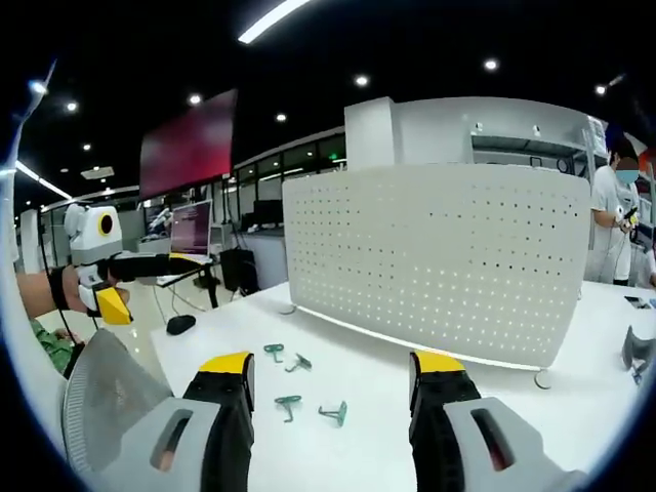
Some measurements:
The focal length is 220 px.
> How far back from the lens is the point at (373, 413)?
Roughly 258 mm from the viewpoint.
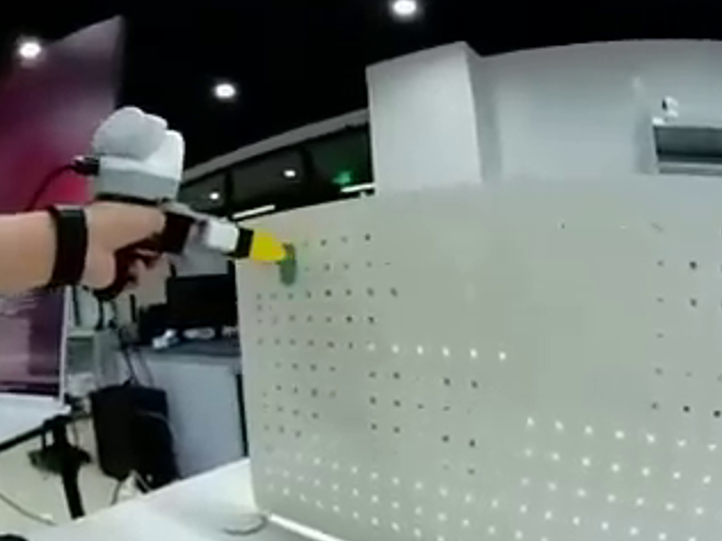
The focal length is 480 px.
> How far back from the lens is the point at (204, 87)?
Roughly 3738 mm from the viewpoint.
